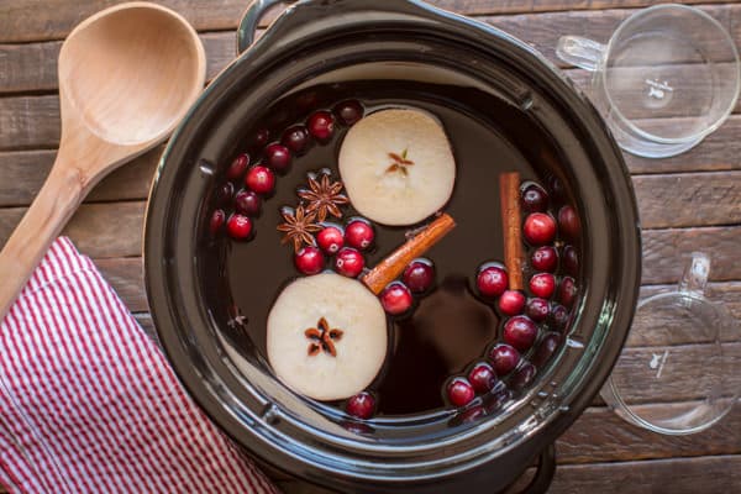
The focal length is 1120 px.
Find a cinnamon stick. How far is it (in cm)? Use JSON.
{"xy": [511, 227], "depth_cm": 70.8}
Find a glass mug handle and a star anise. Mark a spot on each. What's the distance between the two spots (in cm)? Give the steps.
Glass mug handle: pixel (581, 52), depth ≈ 77.4 cm
Star anise: pixel (324, 196), depth ≈ 71.2 cm
Gap across the image ≈ 20.2 cm
Depth gap = 77.4 − 71.2 = 6.2 cm
Total distance = √(gap across the image² + depth gap²) = √(20.2² + 6.2²) = 21.1 cm
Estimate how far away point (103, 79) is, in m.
0.777
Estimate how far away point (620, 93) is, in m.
0.806
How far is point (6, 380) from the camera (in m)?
0.766
